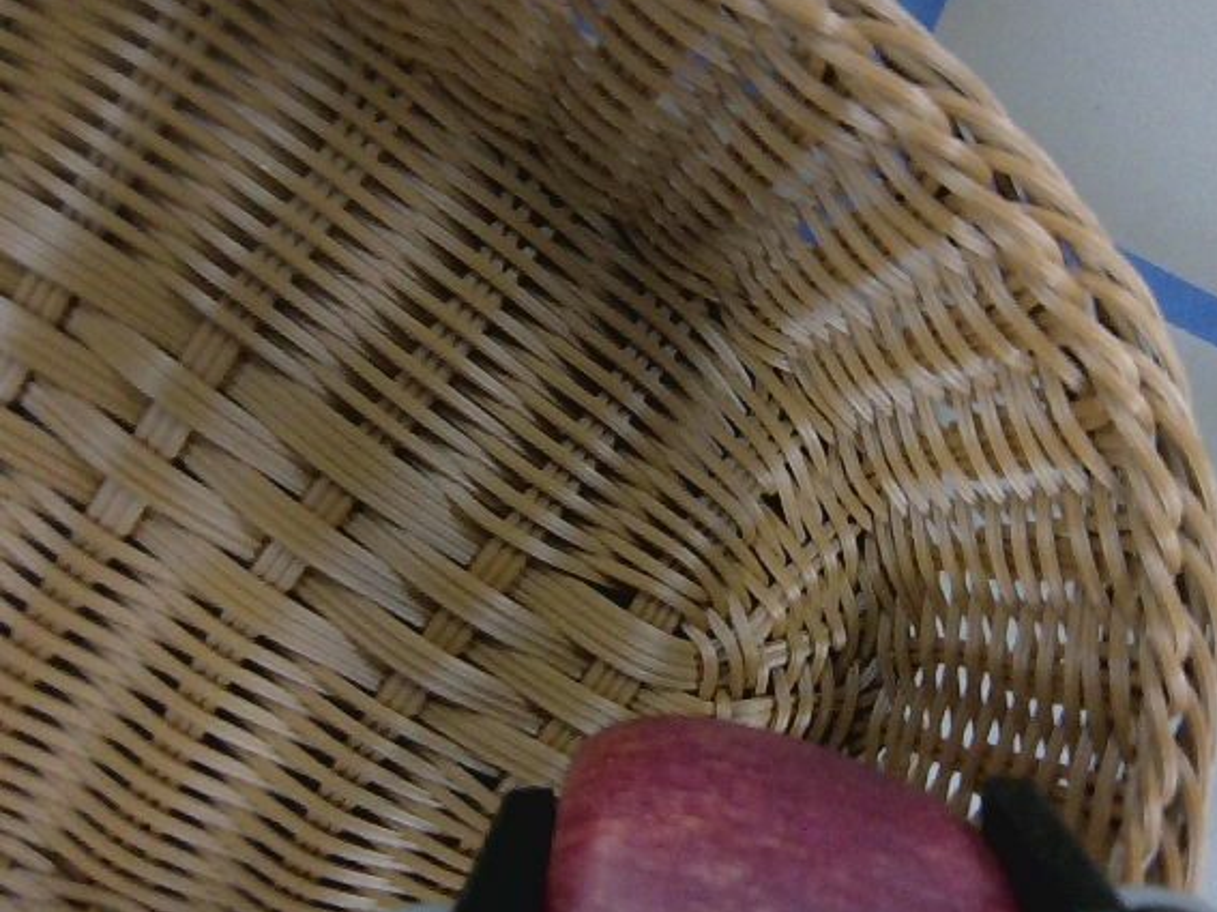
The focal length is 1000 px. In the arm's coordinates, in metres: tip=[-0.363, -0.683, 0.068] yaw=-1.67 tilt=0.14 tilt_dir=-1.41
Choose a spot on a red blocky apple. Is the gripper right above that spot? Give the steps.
Red blocky apple: pixel (732, 855)
Where the gripper would land: (764, 829)
Gap right in the picture ~ -0.009 m
Gap up in the picture ~ 0.009 m (measured in the arm's xy plane; from this camera angle, the point appears below the landing spot)
Picture right, in the arm's axes = (cos(yaw), sin(yaw)) = (cos(-1.67), sin(-1.67)) = (-0.099, -0.995)
Picture up, in the arm's axes = (-sin(yaw), cos(yaw)) = (0.995, -0.099)
Move = gap right * picture right + gap up * picture up = -0.009 * (-0.099, -0.995) + 0.009 * (0.995, -0.099) = (0.010, 0.008) m
Goal = tip + move = (-0.363, -0.683) + (0.010, 0.008) = (-0.353, -0.675) m
Length of the move = sqrt(0.010**2 + 0.008**2) = 0.013 m
Lined up (within 0.02 m)? 0.013 < 0.02, so yes
